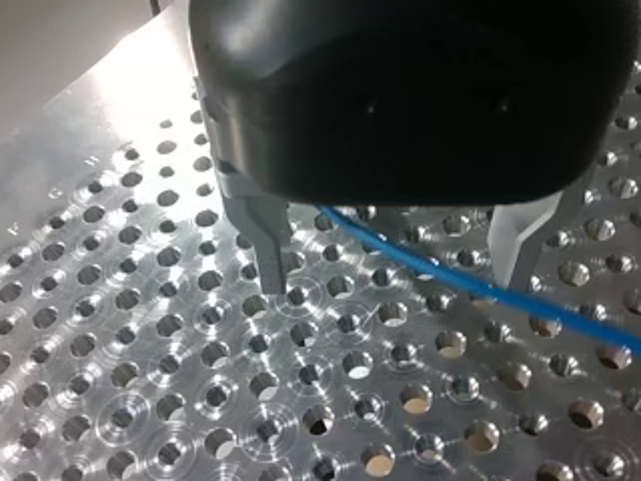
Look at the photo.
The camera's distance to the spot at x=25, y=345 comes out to 20.4 centimeters.
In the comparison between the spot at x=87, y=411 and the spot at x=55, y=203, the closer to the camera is the spot at x=87, y=411.
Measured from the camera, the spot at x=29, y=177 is 25.3 centimeters away.
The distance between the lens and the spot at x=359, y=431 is 16.7 centimeters.
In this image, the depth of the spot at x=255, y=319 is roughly 19.5 centimeters.
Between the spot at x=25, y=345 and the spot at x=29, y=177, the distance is 8.1 centimeters.
